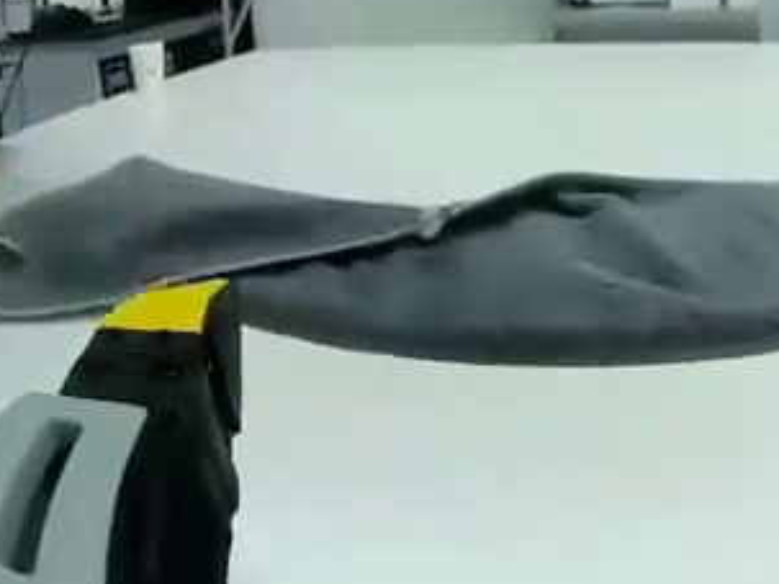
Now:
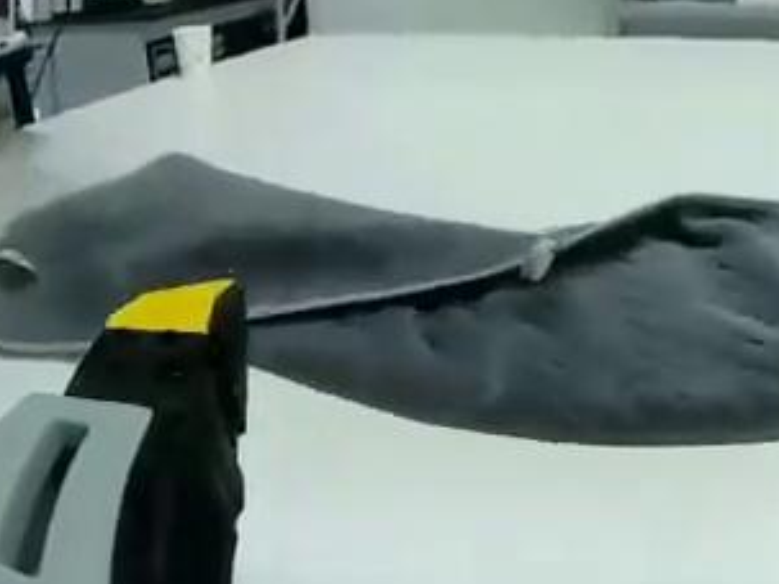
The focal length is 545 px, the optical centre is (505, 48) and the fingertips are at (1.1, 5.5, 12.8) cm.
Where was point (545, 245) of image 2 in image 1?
[434, 212]
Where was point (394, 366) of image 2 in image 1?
[322, 309]
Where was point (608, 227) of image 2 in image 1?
[492, 199]
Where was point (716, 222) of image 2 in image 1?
[590, 196]
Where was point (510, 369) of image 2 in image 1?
[421, 309]
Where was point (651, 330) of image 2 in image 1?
[533, 280]
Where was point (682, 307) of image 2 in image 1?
[555, 263]
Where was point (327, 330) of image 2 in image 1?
[265, 282]
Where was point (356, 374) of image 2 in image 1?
[292, 317]
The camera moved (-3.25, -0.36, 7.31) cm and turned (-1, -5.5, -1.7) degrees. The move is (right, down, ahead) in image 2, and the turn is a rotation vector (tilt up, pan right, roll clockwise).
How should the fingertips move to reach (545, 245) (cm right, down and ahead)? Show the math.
Match in image 1: (434, 212)
Lens distortion: too large to triangulate
Depth by eye ~ 27.8 cm
Right of the camera ~ 2.2 cm
Down from the camera ~ 10.6 cm
From the fingertips = (right, down, depth) - fingertips = (2.2, 10.6, 27.8) - (1.1, 5.5, 12.8) = (1.1, 5.1, 15.0) cm
Between the fingers? no
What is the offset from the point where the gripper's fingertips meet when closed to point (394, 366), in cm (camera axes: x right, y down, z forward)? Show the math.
Match in image 1: (322, 309)
Lens distortion: too large to triangulate
Depth by eye ~ 21.1 cm
Right of the camera ~ -5.0 cm
Down from the camera ~ 14.3 cm
From the fingertips = (right, down, depth) - fingertips = (-5.0, 14.3, 21.1) - (1.1, 5.5, 12.8) = (-6.1, 8.8, 8.3) cm
Between the fingers? no
